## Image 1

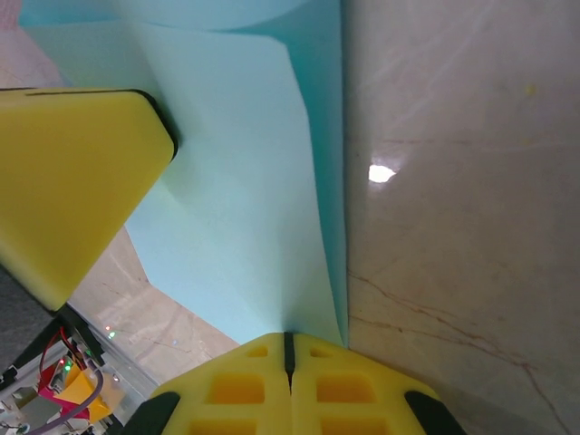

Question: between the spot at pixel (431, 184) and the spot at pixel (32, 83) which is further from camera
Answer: spot at pixel (32, 83)

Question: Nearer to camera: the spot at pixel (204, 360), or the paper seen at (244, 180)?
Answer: paper seen at (244, 180)

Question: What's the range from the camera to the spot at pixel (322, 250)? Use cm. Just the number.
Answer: 6.7

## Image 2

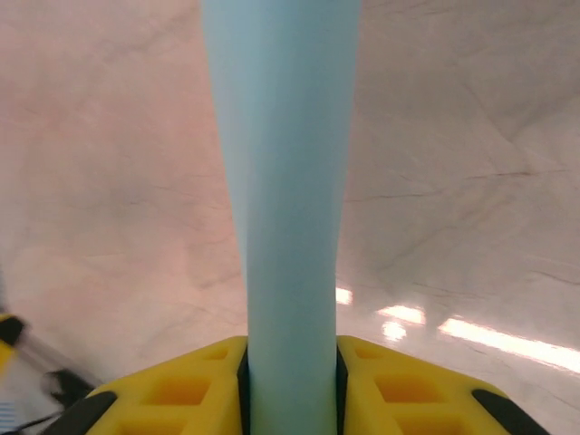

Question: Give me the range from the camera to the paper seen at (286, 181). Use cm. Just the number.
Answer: 6.8

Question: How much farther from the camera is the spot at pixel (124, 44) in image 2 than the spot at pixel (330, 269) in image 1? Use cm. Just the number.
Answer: 20.5

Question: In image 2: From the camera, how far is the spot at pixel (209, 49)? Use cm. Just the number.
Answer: 22.4

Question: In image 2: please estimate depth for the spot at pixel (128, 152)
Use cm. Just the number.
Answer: 29.8

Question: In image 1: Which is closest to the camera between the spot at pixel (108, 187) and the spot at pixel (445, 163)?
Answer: spot at pixel (445, 163)

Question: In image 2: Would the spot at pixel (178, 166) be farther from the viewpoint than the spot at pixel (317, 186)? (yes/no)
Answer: yes

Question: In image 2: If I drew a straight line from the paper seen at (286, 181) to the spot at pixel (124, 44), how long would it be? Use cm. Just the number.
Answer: 27.3

